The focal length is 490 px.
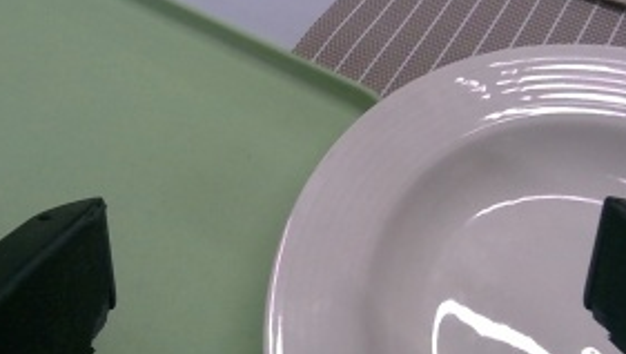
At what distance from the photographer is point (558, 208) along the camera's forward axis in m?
0.19

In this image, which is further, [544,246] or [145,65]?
[145,65]

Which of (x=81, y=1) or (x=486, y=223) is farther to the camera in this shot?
(x=81, y=1)

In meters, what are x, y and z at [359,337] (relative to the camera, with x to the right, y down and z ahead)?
(0.015, 0.051, 0.155)

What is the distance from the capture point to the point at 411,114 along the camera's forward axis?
0.18 meters

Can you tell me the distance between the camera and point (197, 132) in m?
0.22

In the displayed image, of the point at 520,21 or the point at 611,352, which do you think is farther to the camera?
the point at 520,21

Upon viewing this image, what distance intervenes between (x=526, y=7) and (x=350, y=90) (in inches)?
4.16

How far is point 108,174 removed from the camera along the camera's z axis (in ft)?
0.71

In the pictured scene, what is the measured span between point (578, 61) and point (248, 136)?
13.8 cm

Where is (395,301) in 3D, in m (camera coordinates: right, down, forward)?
(0.029, 0.044, 0.171)

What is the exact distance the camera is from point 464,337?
0.554ft

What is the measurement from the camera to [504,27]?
24.0 cm

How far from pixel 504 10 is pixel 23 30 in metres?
0.26

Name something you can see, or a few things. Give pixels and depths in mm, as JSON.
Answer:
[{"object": "tray", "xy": [52, 85], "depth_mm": 244}, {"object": "plate", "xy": [522, 252], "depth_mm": 181}]

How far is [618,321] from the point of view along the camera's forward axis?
0.09 meters

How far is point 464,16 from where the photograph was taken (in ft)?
0.81

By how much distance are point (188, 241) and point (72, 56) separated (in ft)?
0.42
